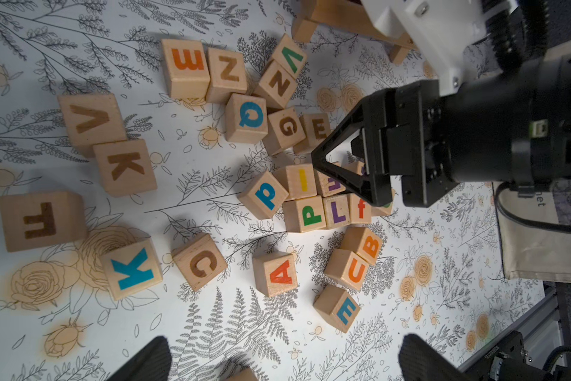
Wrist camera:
Only counting the approach direction, the white flower-print table cover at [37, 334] is forward of the fingertip plane by 42 mm.
The horizontal offset in the image from the tool tip to the white flower-print table cover is 161 mm left.
In the gripper's forward direction, the gap from the tips to the pale block at [125, 165] measures 91 mm.
